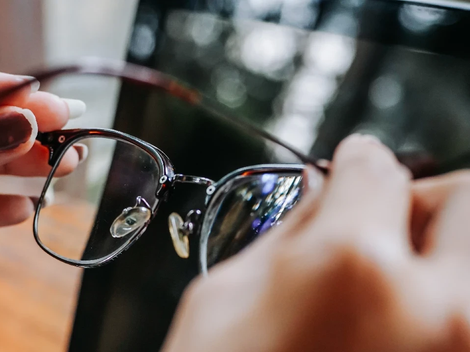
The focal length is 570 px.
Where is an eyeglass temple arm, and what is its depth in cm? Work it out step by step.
Location: (184, 95)
Opposite edges: (42, 74), (328, 161)
Size in pixels = sqrt((328 - 42)^2 + (161 - 74)^2) = 299 px
Physical size: about 9.4 cm
Distance = focal length * physical size / size in pixels = 570 * 9.4 / 299 = 17.9 cm
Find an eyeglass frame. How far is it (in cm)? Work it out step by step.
Location: (162, 190)
Opposite edges: (46, 181), (302, 171)
Size in pixels = sqrt((302 - 46)^2 + (181 - 171)^2) = 256 px
Physical size: about 9.3 cm
Distance = focal length * physical size / size in pixels = 570 * 9.3 / 256 = 20.7 cm
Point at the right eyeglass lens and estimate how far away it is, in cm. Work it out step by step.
Location: (100, 201)
Opposite edges: (52, 252), (146, 151)
Size in pixels = sqrt((146 - 52)^2 + (252 - 151)^2) = 138 px
Physical size: about 5.2 cm
Distance = focal length * physical size / size in pixels = 570 * 5.2 / 138 = 21.5 cm
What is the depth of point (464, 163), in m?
0.19
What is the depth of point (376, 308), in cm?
10.3
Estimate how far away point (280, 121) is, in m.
0.22
